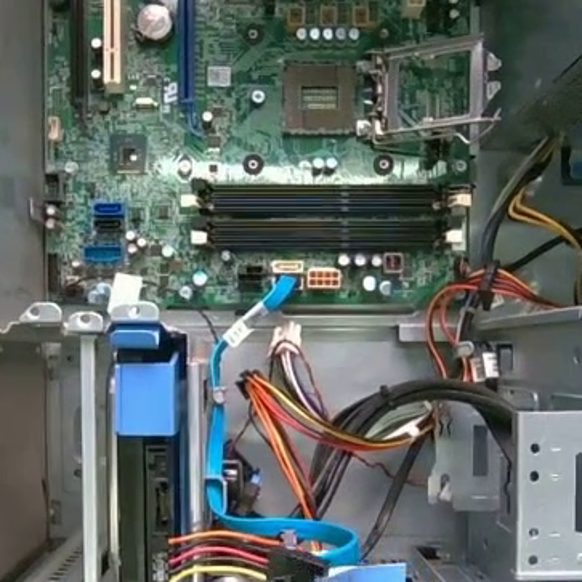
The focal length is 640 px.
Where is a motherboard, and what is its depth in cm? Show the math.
Location: (250, 133)
Edges: (47, 145), (468, 145)
Apparent size = 468 − 47 = 421 px
True size ≈ 24.6 cm
Distance from the camera = focal length × true size ÷ apparent size = 640 × 24.6 ÷ 421 = 37.4 cm
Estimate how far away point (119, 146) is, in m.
0.37
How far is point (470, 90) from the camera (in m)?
0.34
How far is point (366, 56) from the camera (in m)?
0.37
